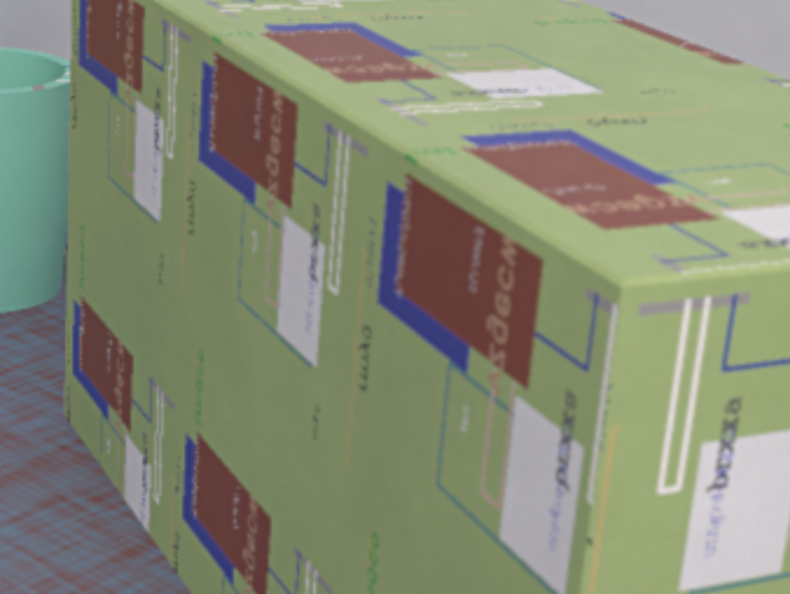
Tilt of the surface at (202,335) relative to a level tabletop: 90 deg
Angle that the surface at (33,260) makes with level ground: 85 deg
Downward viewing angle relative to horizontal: 21 deg
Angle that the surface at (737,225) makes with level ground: 0 deg
